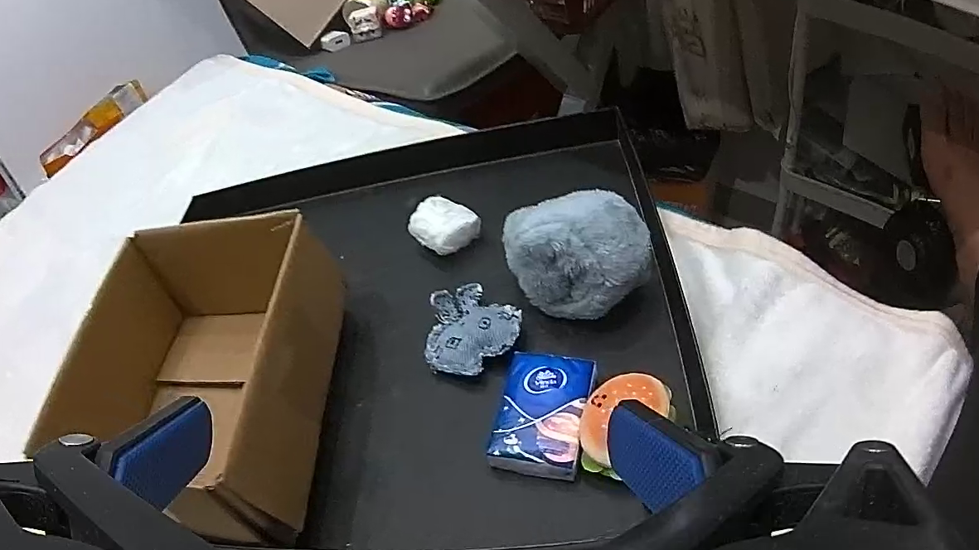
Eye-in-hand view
**Question:** Pushed sideways the long way to the frame's border, which border does the box at pixel (218, 311) hit, left or right?
**Answer:** right

**Question:** Hit the box at pixel (218, 311) from its right side, as seen in the image: would it move toward the picture's middle?
**Answer:** no

**Question:** If a spotlight crossed the photo starting at the left edge, would it light the white towel at pixel (812, 367) after or before lighting the centre?
**Answer:** after

